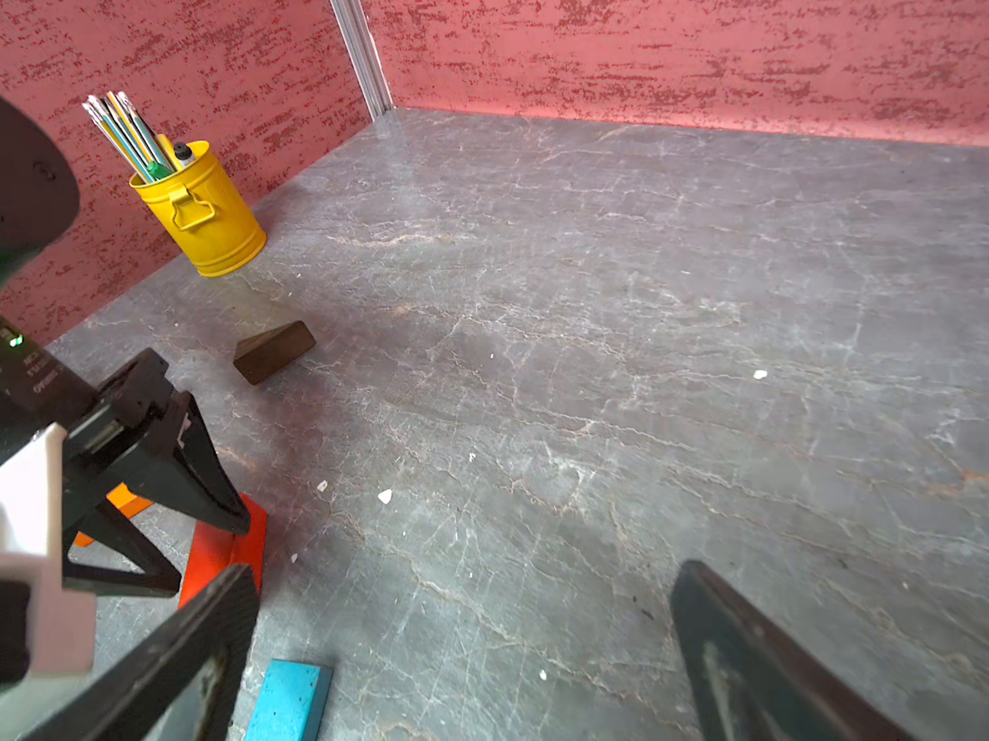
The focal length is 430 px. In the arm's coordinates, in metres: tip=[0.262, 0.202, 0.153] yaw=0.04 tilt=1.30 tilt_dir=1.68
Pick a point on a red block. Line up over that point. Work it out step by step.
Red block: at (217, 549)
Spot straight below the gripper: (542, 719)
Offset right in the image ~ -0.168 m
Offset up in the image ~ 0.070 m
Image right, in the arm's axes = (cos(yaw), sin(yaw)) = (cos(0.04), sin(0.04)) = (0.999, 0.040)
Image up, in the arm's axes = (-sin(yaw), cos(yaw)) = (-0.040, 0.999)
Move = offset right * image right + offset up * image up = -0.168 * (0.999, 0.040) + 0.070 * (-0.040, 0.999) = (-0.171, 0.063) m
Goal = tip + move = (0.262, 0.202) + (-0.171, 0.063) = (0.091, 0.265) m
Distance to move = sqrt((-0.171)**2 + 0.063**2) = 0.182 m
Lined up before the move (within 0.02 m)? 0.182 >= 0.02, so no
